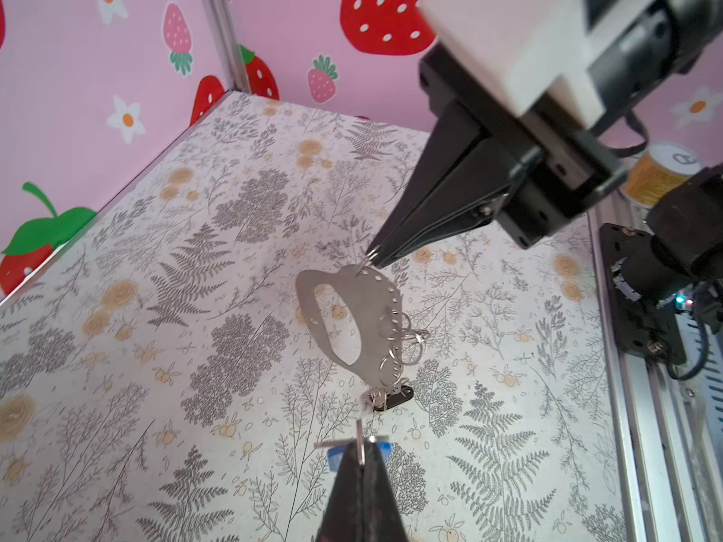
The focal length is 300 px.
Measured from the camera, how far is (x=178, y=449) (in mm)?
291

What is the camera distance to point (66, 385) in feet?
1.056

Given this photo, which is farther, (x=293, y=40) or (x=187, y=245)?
(x=293, y=40)

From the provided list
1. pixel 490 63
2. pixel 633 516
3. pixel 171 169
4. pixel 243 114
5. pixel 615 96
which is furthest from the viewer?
pixel 243 114

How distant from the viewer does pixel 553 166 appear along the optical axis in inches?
5.34

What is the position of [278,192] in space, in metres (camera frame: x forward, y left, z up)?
(0.497, 0.135, 0.117)

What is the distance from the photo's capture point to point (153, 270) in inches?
16.03

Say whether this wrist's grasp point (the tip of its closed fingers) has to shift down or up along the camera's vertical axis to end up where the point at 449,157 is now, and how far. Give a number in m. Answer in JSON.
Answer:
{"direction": "up", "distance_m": 0.103}

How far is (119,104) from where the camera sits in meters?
0.490

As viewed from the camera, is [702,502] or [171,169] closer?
[702,502]

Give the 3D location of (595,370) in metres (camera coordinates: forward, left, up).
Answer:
(0.345, -0.271, -0.108)

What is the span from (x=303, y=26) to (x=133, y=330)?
0.579m

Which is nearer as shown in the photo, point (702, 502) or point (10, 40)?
point (702, 502)

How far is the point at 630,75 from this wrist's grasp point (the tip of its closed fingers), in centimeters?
18.3

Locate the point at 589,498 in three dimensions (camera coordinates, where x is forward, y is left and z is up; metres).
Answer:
(0.276, -0.215, -0.201)

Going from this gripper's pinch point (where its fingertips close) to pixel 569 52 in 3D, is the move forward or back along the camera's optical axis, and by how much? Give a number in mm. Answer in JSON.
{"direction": "back", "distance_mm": 19}

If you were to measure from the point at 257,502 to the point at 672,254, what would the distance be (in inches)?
19.31

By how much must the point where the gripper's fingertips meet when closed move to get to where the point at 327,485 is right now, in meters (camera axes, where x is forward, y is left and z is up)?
(0.185, 0.032, -0.133)

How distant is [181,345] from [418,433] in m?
0.280

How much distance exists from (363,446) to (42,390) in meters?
0.417

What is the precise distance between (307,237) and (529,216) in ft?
1.072

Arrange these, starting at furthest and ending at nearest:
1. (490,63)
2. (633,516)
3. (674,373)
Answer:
1. (674,373)
2. (633,516)
3. (490,63)

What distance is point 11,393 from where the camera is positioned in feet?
1.038

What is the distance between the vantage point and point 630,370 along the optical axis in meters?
0.345

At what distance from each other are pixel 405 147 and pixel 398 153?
0.077 ft

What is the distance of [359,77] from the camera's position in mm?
633

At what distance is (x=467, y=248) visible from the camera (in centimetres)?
44.0
